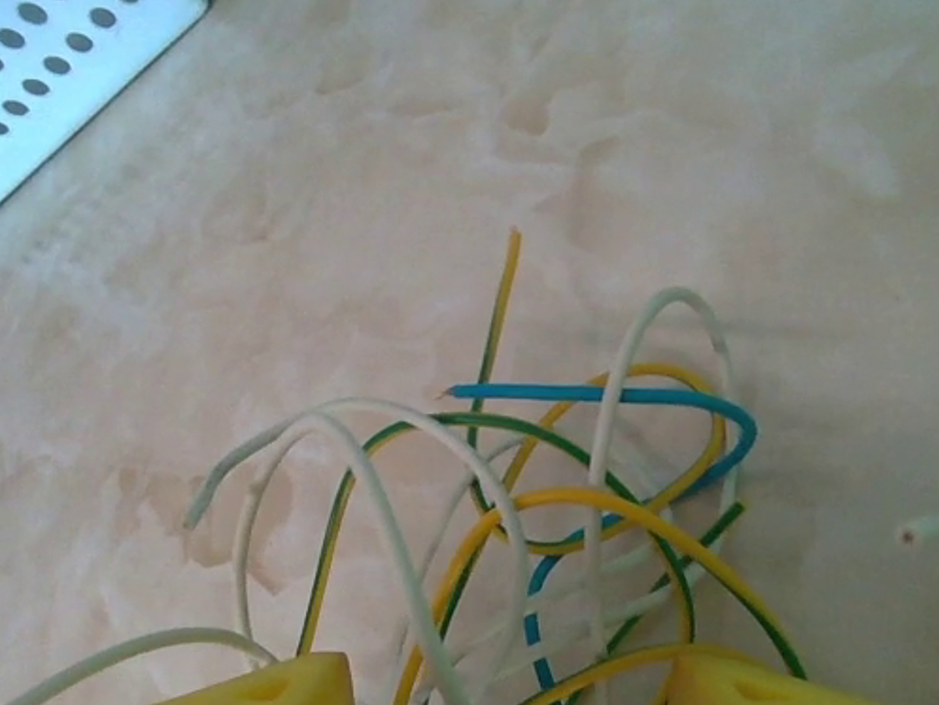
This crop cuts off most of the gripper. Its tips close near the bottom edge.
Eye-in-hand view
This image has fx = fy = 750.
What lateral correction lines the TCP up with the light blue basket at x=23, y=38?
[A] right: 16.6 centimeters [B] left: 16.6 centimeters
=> B
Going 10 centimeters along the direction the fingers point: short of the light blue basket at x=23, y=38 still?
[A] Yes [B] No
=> A
